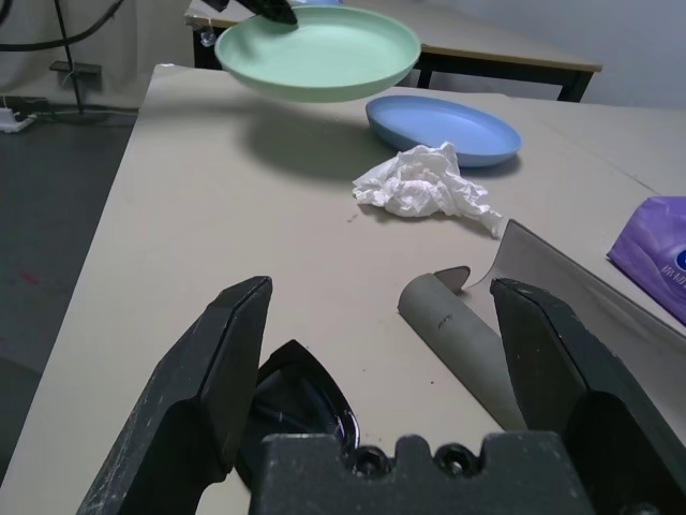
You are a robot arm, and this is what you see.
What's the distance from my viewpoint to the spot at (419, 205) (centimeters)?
Around 35.9 cm.
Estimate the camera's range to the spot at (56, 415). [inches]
Around 7.0 in.
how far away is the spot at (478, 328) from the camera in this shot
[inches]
Around 9.0 in.
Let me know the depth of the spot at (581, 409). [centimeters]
Around 7.8 cm.
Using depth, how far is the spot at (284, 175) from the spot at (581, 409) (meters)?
Around 0.343 m.
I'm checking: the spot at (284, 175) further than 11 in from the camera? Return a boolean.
True
